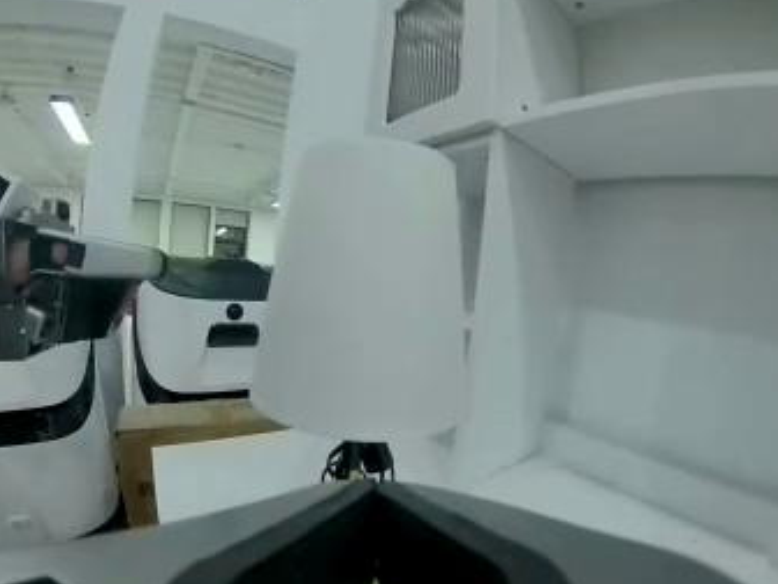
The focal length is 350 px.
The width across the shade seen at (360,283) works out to 12 centimetres.
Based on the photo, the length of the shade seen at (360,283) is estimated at 17 centimetres.
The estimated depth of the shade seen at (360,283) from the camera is 19 centimetres.
